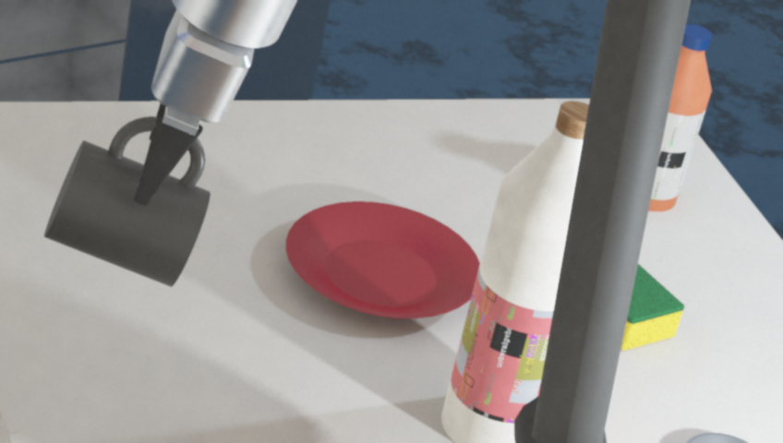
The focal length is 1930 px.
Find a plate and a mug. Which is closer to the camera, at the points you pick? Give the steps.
Plate: pixel (382, 259), depth ≈ 179.0 cm
Mug: pixel (123, 222), depth ≈ 125.1 cm
Compare the depths: 125.1 < 179.0
Closer: mug
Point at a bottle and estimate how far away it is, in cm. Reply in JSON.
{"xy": [515, 289], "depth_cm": 149.7}
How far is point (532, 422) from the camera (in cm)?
140.9
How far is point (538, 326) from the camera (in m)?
1.51
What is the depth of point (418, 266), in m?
1.79
